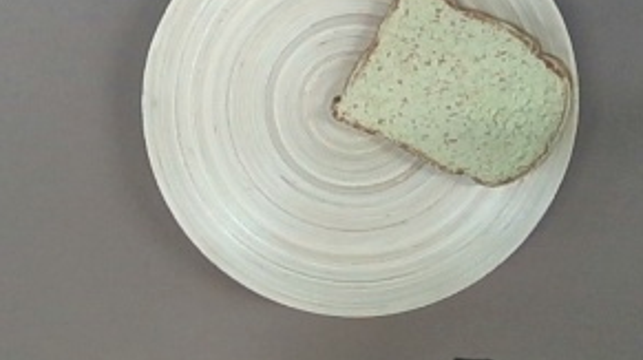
Question: What's the camera depth reading for the bread near (458, 87)? Reply in plain English.
Answer: It's roughly 59.4 cm from the lens.

Question: How far back from the lens is the plate near (321, 215)? Reply in plain English.
Answer: Approximately 63.9 cm.

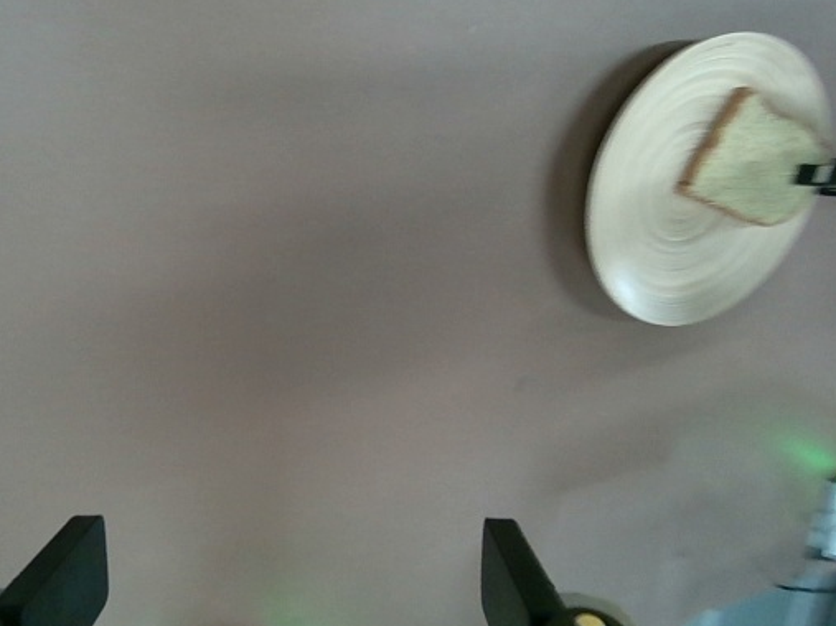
Question: What's the camera depth reading for the bread near (742, 172)? Reply in plain English.
Answer: It's roughly 65.4 cm from the lens.

Question: How far back from the lens is the plate near (676, 262)? Reply in plain English.
Answer: Approximately 70.0 cm.

